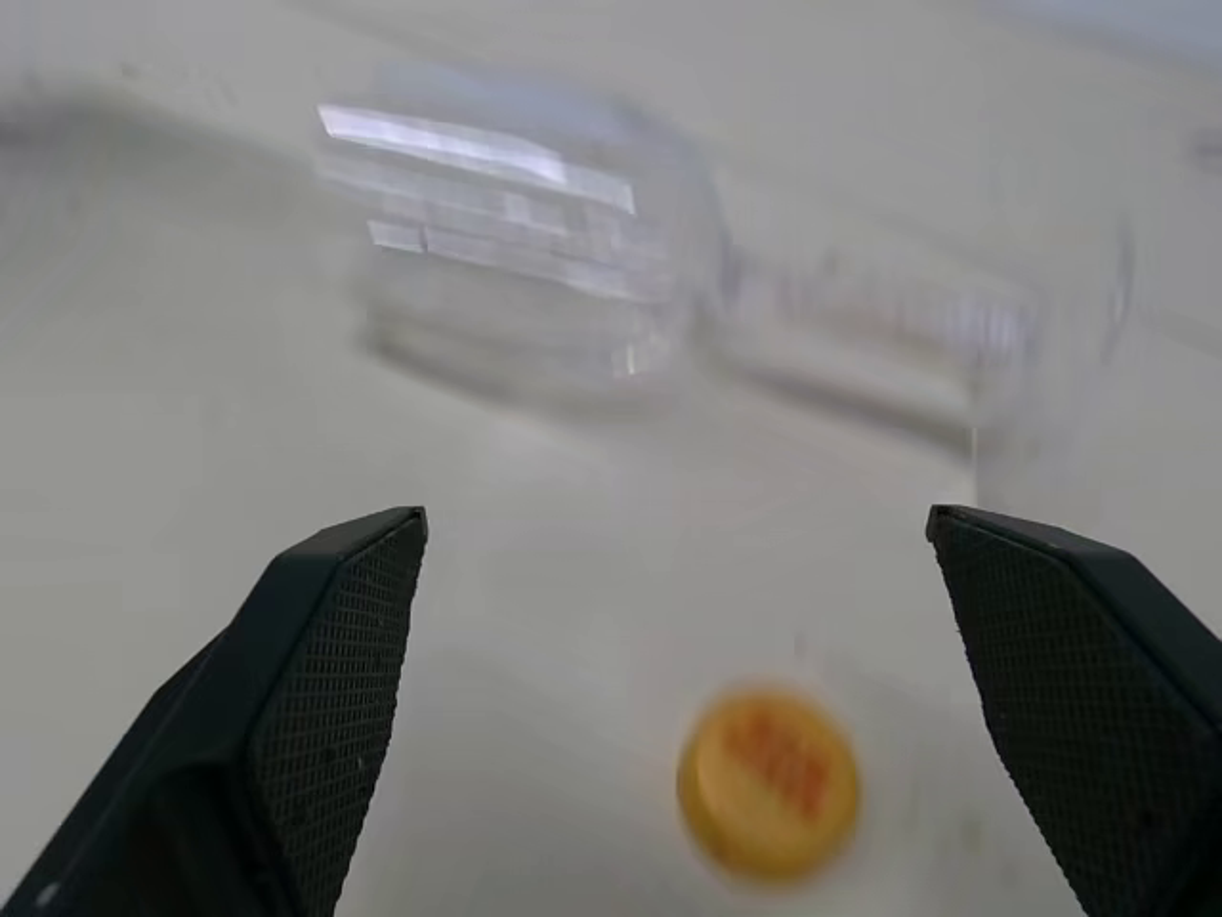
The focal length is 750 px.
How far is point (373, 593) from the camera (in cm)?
8.3
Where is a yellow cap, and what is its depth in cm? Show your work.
Pixel: (766, 768)
Endpoints: (705, 848), (832, 721)
Size in the image = √((832 - 705)² + (848 - 721)²) = 180 px
Physical size ≈ 3.5 cm
Distance = focal length · physical size / size in the image = 750 · 3.5 / 180 = 14.6 cm
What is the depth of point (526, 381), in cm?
21.9
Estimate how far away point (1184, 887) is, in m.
0.061
